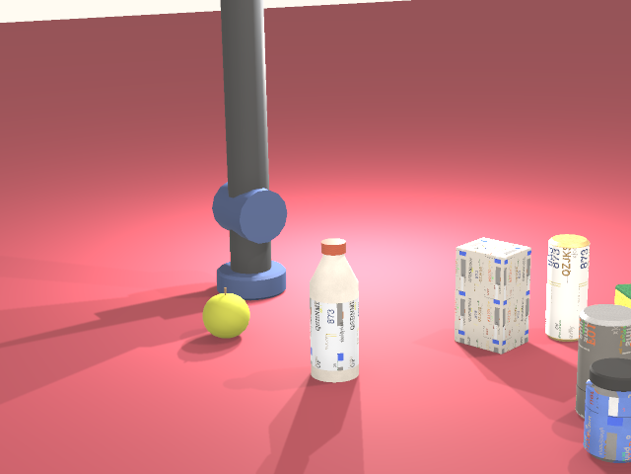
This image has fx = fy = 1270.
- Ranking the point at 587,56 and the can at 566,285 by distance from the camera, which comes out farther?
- the point at 587,56
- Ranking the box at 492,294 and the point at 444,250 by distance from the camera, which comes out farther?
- the point at 444,250
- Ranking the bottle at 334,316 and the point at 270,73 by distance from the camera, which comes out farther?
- the point at 270,73
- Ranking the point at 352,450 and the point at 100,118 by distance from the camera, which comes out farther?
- the point at 100,118
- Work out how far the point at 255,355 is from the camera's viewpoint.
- roughly 1.64 m
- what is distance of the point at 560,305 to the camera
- roughly 1.66 m
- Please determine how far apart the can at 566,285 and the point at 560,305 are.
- roughly 0.03 m
